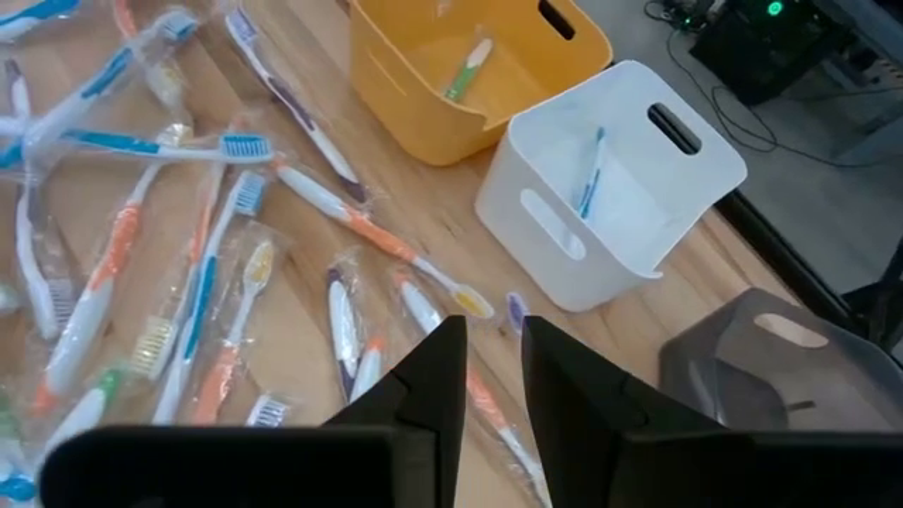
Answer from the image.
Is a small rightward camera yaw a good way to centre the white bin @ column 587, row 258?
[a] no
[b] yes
[b] yes
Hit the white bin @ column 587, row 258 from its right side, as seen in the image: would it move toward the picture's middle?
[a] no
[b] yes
[b] yes
